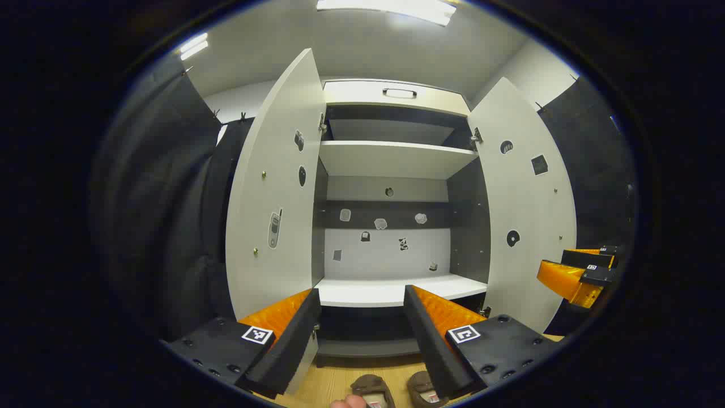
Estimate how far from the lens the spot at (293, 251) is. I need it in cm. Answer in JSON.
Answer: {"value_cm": 29.2}
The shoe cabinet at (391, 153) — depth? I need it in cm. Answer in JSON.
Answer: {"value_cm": 49.8}
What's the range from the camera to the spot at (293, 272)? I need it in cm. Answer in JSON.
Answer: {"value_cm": 28.1}
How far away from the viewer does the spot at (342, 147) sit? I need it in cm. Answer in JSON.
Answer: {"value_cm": 47.6}
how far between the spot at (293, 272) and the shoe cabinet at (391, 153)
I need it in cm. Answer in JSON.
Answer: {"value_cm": 42.7}
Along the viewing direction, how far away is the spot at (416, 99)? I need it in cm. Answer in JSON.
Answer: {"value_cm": 48.8}
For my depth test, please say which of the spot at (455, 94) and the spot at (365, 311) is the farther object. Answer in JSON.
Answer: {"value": "spot at (365, 311)"}
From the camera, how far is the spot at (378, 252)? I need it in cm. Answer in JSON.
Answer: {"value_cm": 68.1}
